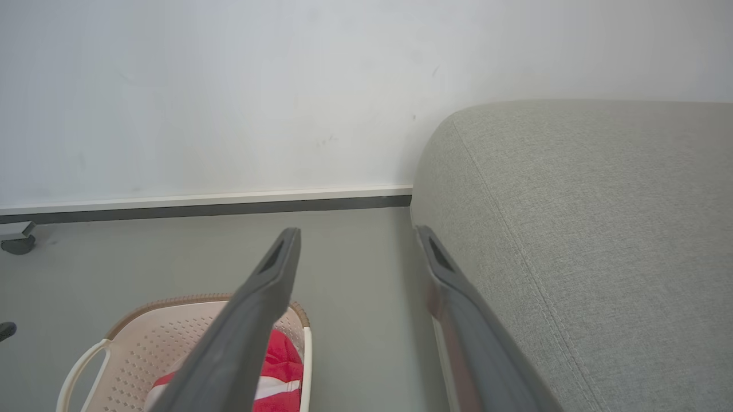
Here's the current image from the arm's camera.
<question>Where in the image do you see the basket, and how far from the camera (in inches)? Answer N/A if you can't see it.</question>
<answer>(143, 338), 15.8 inches</answer>
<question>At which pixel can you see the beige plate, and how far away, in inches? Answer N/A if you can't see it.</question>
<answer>N/A</answer>
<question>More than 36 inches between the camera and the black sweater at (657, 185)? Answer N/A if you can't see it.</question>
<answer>N/A</answer>
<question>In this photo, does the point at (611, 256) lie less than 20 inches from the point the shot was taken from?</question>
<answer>Yes.</answer>
